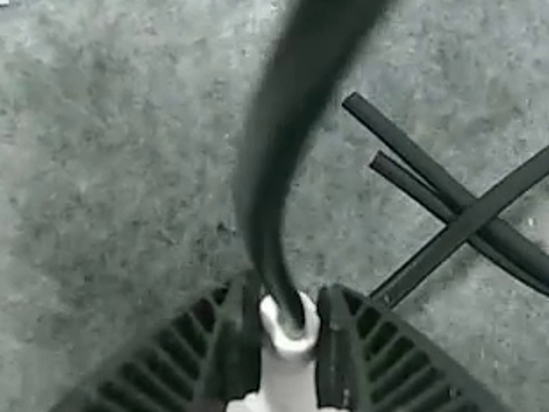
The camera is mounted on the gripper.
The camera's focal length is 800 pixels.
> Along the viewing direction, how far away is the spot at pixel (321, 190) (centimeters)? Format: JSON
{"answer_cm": 19.2}
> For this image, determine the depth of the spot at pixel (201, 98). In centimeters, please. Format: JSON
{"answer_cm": 20.6}
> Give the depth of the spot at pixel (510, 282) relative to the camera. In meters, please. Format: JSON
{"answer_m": 0.178}
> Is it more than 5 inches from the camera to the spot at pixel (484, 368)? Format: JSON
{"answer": true}
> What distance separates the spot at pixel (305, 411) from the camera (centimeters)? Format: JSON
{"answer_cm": 14.2}
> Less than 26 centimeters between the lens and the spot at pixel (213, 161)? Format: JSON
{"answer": true}
